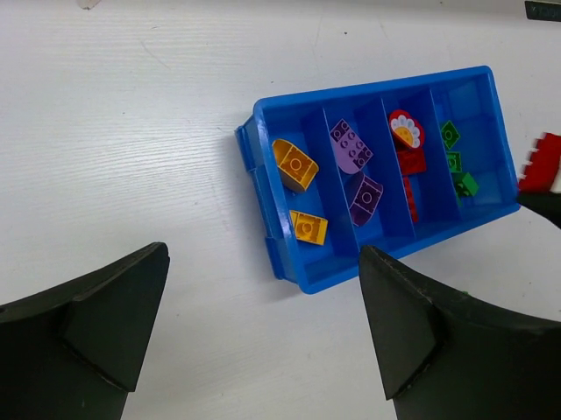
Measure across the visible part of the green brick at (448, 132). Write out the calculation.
Real span ≈ 3.3 cm
Opposite edges: (444, 124), (454, 143)
Apparent span = √((454 − 444)² + (143 − 124)²) = 21 px
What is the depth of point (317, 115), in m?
0.394
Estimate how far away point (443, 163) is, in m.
0.451
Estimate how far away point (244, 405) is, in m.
0.400
